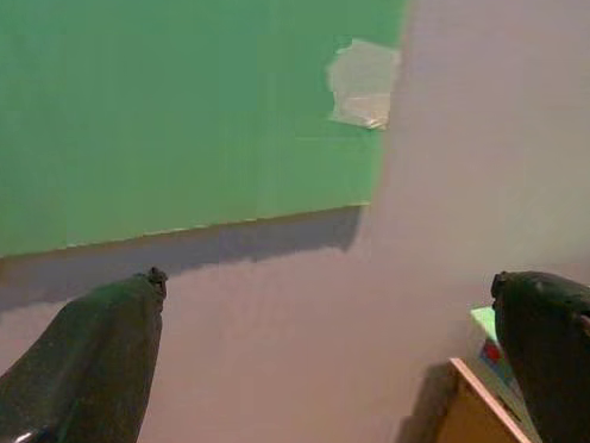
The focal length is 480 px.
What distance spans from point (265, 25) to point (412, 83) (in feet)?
0.354

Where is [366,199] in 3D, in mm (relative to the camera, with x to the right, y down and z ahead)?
(48, -15, 319)

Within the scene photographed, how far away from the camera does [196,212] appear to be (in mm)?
273

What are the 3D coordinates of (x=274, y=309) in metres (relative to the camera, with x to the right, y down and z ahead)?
(-0.015, 0.066, 0.360)

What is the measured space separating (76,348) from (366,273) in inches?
12.79

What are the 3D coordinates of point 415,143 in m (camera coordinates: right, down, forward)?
(0.082, -0.053, 0.325)

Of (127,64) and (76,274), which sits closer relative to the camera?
(127,64)

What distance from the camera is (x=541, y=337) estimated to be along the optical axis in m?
0.082

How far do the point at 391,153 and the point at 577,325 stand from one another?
0.842 feet

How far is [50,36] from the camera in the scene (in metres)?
0.204

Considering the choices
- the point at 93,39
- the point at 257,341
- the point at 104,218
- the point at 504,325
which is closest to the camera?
the point at 504,325

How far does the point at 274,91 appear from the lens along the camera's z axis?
0.826ft

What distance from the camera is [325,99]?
266 mm

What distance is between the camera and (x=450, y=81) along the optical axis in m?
0.310

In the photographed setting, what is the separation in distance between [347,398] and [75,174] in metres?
0.339

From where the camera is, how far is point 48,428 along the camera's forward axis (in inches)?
2.18

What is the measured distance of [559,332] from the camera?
0.077 metres

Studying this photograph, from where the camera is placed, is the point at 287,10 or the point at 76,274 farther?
the point at 76,274

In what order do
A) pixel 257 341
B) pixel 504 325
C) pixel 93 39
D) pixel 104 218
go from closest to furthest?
pixel 504 325 → pixel 93 39 → pixel 104 218 → pixel 257 341

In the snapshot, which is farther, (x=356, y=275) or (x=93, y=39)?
(x=356, y=275)

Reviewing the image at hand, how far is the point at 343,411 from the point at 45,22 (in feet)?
1.353

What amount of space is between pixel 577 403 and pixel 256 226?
25.0cm

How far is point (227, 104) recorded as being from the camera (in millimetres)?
246
